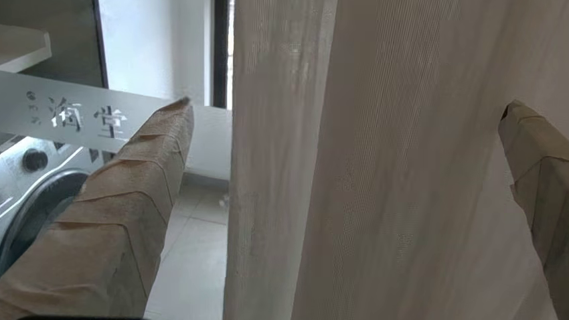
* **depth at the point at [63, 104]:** 0.46 meters.
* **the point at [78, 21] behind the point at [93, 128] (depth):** 0.84 meters.
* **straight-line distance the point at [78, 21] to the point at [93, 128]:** 1.01 meters.
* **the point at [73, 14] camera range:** 1.29 meters.
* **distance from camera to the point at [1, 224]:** 1.07 meters.
